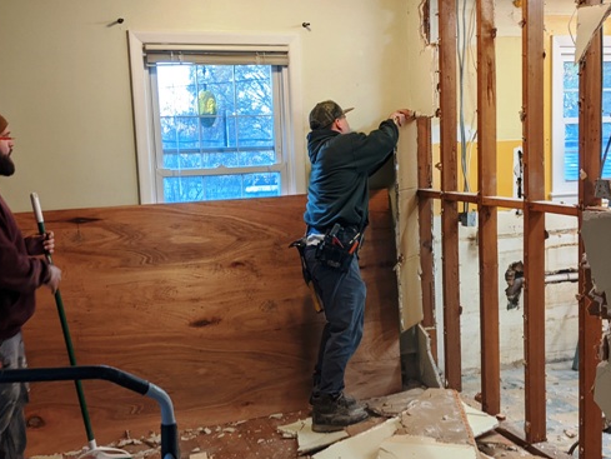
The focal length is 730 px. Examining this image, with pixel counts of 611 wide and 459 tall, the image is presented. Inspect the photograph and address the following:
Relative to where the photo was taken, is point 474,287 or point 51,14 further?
point 474,287

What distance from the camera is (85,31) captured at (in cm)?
370

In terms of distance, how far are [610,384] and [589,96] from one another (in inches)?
42.5

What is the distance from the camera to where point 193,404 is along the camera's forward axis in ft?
12.4

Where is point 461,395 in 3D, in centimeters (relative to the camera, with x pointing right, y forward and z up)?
(87, 403, -92)

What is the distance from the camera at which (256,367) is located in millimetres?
3888

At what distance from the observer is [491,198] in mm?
3416

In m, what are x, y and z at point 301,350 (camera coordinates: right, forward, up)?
(-0.02, 3.96, -0.66)

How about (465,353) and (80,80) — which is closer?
(80,80)

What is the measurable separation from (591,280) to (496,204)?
74 centimetres

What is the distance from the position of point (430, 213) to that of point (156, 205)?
1523 millimetres

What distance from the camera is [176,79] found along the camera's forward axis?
12.7 feet

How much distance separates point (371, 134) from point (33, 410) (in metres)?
2.15

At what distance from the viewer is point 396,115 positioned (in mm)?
4036

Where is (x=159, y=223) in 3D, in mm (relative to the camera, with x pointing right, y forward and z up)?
(-749, 3780, 31)

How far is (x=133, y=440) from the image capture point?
11.8 ft

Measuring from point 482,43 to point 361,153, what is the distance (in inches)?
30.3

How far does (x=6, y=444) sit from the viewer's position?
3071 millimetres

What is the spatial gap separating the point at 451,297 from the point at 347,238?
771 mm

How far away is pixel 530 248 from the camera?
3178mm
